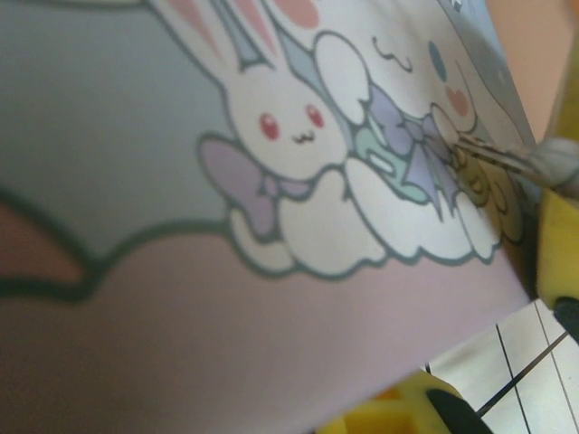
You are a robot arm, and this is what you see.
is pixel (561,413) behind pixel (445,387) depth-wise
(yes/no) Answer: Yes
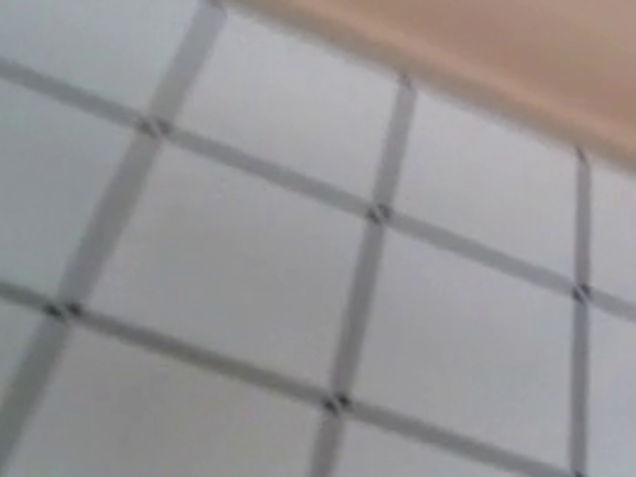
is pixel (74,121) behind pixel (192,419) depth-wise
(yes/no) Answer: Yes
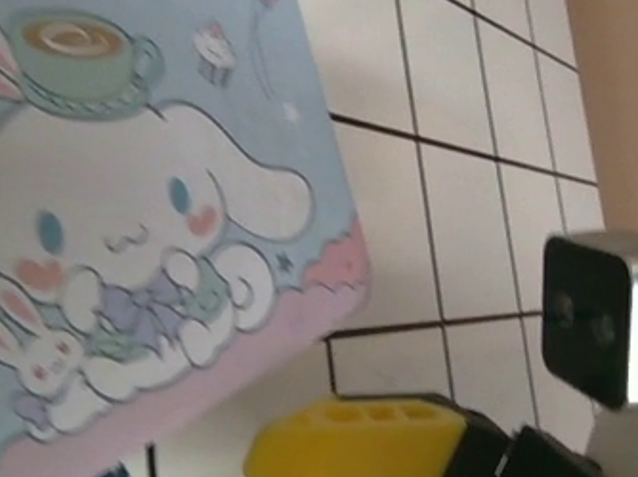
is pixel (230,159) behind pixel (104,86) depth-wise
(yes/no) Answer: Yes
